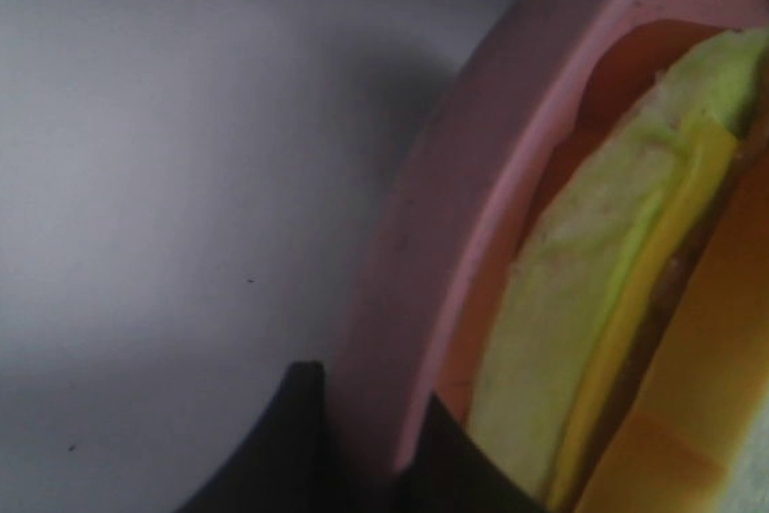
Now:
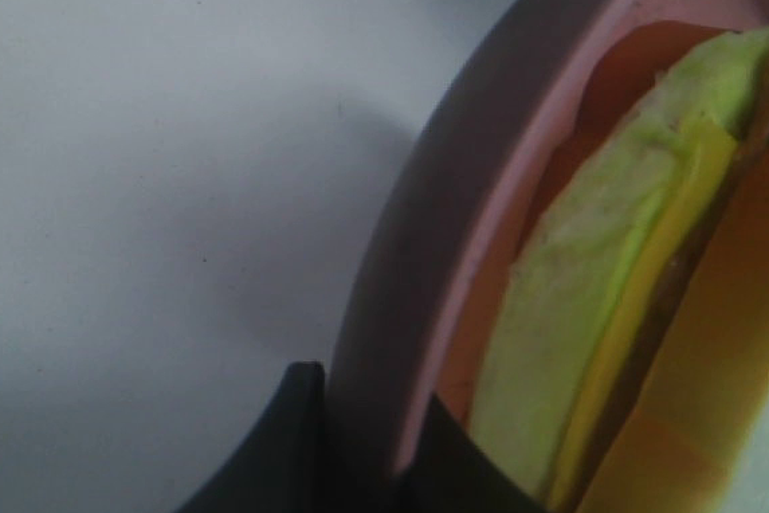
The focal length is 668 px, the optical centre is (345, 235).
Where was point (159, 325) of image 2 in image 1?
out of view
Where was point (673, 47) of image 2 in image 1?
moved
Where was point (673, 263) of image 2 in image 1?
moved
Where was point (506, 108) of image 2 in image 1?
on the gripper
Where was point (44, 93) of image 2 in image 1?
out of view
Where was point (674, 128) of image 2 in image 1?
moved
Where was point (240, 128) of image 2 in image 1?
out of view
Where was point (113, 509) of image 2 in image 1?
out of view
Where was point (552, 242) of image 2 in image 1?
moved
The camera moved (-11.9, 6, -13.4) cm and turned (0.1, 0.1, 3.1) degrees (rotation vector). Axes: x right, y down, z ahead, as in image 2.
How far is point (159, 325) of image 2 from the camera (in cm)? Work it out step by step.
Same point in image 1: out of view, so can't triangulate
Estimated depth ≈ 24.0 cm
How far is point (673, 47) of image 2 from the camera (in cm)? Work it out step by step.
Same point in image 1: it moved, so can't triangulate
Estimated depth ≈ 12.1 cm
